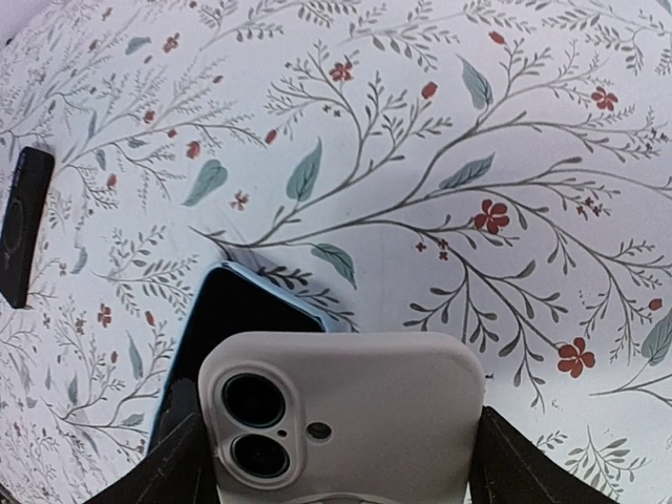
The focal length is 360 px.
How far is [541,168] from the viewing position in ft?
0.465

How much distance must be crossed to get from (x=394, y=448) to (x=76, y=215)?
0.273 metres

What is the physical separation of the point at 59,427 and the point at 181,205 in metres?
0.243

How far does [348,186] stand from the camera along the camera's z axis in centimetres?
16.7

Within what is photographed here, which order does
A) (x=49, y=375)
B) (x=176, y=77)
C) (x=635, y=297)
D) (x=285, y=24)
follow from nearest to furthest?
(x=635, y=297) < (x=285, y=24) < (x=176, y=77) < (x=49, y=375)

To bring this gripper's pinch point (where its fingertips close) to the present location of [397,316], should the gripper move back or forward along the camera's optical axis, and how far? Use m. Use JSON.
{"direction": "forward", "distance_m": 0.062}

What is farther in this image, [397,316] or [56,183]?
[56,183]

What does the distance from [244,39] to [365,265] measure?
0.160 meters

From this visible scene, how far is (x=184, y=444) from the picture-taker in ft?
0.241

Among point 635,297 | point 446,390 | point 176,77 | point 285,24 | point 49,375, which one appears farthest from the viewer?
point 49,375

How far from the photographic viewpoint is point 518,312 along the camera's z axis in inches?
5.54

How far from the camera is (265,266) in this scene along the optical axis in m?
0.175

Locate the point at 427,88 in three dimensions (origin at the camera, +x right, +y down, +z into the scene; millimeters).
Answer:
(44, -79, 159)

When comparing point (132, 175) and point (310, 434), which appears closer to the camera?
point (310, 434)

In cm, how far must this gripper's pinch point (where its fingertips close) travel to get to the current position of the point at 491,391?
8.3

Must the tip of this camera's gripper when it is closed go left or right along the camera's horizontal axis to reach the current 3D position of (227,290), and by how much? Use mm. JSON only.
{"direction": "left", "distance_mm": 55}

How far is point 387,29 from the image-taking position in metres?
0.167

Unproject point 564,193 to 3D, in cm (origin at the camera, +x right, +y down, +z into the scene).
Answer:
(10.2, -2.6, 13.8)

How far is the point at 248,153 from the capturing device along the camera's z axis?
0.184m

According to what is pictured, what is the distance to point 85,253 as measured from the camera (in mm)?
219

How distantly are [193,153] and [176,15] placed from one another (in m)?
0.133

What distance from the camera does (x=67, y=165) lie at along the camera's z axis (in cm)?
23.7

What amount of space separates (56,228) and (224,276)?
0.195m

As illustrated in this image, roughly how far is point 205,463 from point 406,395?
2.29 inches

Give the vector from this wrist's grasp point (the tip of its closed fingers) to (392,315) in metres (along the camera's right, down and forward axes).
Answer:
(0.023, -0.023, 0.063)

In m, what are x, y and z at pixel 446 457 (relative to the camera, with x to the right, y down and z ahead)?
(0.028, 0.053, 0.079)

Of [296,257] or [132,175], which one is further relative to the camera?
[132,175]
